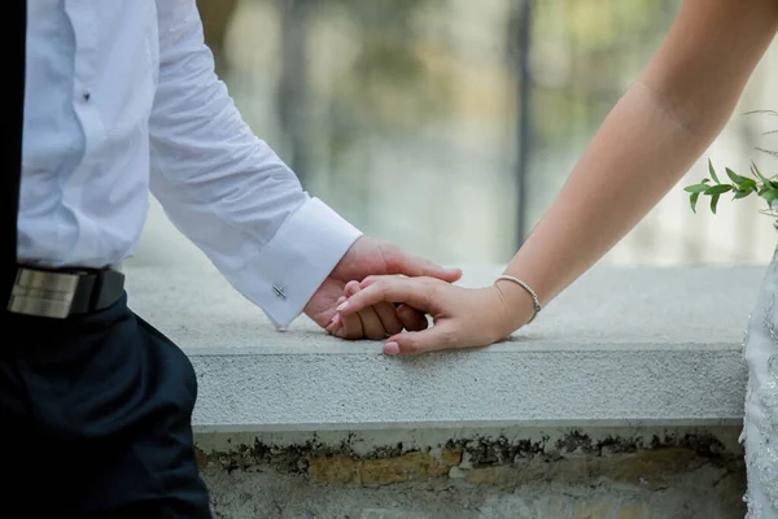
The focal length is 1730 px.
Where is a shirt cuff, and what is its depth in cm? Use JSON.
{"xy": [297, 261], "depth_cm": 166.1}
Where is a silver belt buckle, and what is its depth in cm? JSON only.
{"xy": [43, 293], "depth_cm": 123.6}
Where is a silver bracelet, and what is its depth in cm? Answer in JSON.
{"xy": [528, 289], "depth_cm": 162.3}
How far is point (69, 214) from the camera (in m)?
1.250
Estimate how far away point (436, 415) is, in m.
1.570
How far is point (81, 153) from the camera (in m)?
1.245
